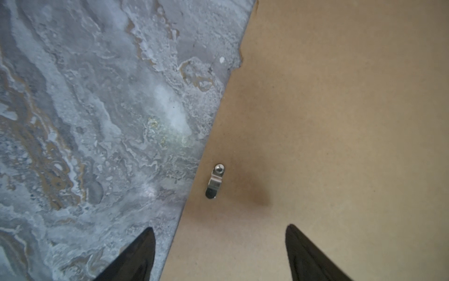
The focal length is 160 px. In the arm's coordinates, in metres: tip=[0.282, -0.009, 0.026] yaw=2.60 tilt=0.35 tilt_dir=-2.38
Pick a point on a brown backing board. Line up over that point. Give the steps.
Brown backing board: at (340, 122)
Going straight down, the gripper lands at: (216, 218)
Error right in the image ≈ 0.086 m
Error up in the image ≈ 0.062 m
Image right, in the arm's axes = (cos(yaw), sin(yaw)) = (cos(2.60), sin(2.60)) = (-0.857, 0.516)
Image up, in the arm's axes = (-sin(yaw), cos(yaw)) = (-0.516, -0.857)
Move = error right × image right + error up × image up = 0.086 × (-0.857, 0.516) + 0.062 × (-0.516, -0.857) = (-0.106, -0.009) m
New position = tip + move = (0.282, -0.009) + (-0.106, -0.009) = (0.176, -0.018) m
Distance to move = √((-0.106)² + (-0.009)²) = 0.106 m
Lined up already (within 0.02 m)? 0.106 ≥ 0.02, so no
